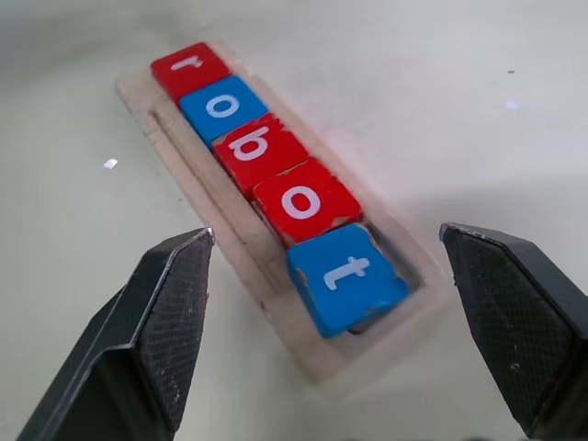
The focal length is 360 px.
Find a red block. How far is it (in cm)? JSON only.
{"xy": [305, 202], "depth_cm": 13.1}
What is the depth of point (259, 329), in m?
0.120
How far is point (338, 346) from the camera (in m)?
0.117
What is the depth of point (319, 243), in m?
0.121
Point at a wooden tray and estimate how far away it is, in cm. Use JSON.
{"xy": [347, 360], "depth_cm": 11.5}
